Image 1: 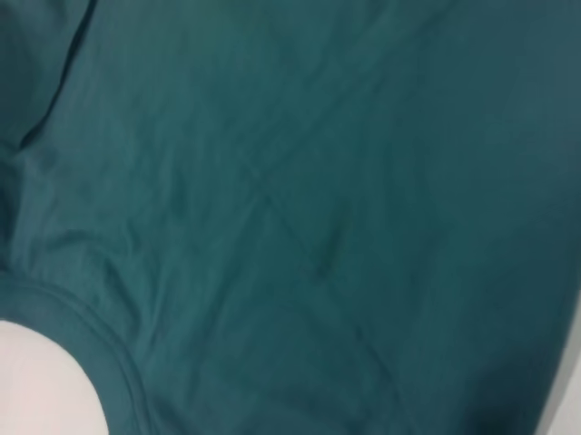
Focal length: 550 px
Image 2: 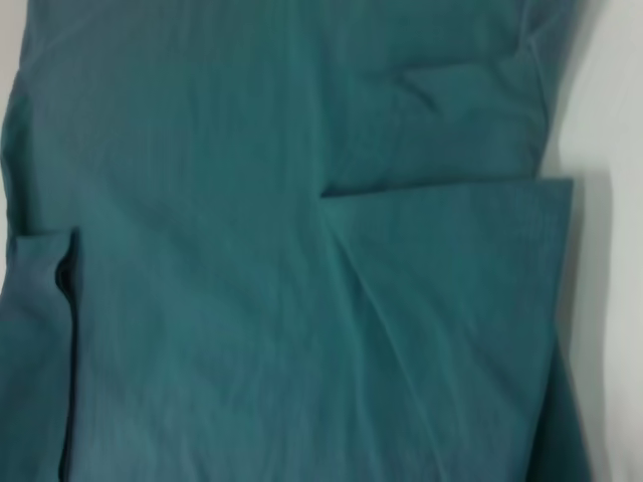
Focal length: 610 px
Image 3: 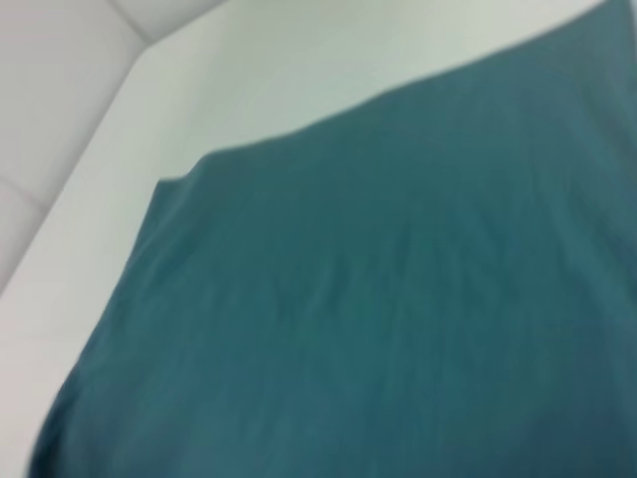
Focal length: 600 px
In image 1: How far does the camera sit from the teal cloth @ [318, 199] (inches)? 9.7
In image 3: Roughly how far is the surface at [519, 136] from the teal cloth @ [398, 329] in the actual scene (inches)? 6.4
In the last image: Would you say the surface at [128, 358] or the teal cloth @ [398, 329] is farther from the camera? surface at [128, 358]
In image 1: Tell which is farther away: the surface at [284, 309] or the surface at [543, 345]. surface at [284, 309]
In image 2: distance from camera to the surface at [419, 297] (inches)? 9.8
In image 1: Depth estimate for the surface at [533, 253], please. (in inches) 7.7
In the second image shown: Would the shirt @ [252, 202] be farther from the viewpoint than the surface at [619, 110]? yes
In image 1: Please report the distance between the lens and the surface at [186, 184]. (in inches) 11.6
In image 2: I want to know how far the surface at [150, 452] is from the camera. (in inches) 13.8
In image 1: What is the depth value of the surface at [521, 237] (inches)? 7.8
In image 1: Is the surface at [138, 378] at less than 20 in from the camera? yes
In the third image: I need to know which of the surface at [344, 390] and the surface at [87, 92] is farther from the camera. surface at [87, 92]
